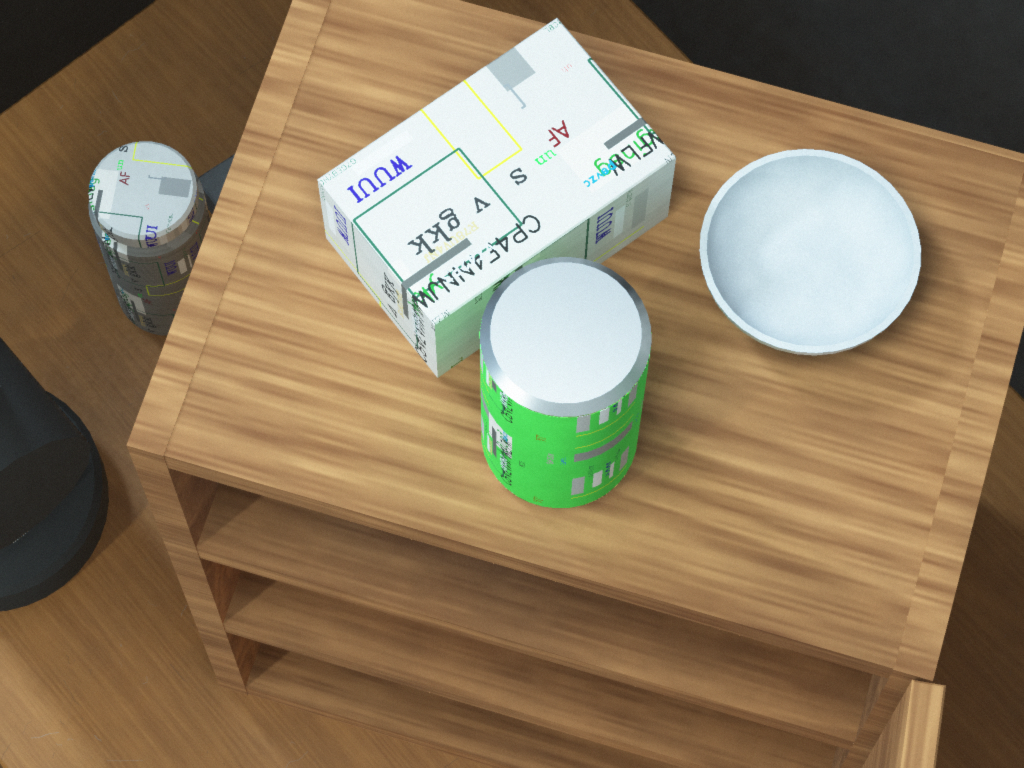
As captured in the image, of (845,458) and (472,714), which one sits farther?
(472,714)

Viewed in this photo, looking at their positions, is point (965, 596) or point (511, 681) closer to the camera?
point (511, 681)

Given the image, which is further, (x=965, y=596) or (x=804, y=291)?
(x=965, y=596)

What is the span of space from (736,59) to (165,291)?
1.731 ft

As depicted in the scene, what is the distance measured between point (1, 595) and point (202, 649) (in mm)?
117

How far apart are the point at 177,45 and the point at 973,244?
2.165ft

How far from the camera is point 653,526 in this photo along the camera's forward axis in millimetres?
1147

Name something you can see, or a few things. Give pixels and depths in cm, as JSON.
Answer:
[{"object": "can", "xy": [562, 380], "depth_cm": 103.9}, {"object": "bowl", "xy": [810, 252], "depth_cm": 118.7}]

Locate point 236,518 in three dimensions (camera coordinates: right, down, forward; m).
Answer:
(-0.130, 0.063, 1.287)

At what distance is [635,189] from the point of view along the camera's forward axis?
1.138 metres

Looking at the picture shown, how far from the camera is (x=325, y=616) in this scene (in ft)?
4.620

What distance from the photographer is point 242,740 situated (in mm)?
1538

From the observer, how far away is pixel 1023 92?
1.591m

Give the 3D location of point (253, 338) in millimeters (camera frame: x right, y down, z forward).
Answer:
(-111, -20, 1176)

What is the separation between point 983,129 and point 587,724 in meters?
0.495

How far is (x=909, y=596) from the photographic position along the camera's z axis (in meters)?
1.137

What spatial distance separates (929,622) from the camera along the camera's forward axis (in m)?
1.133

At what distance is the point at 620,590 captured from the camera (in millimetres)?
1140
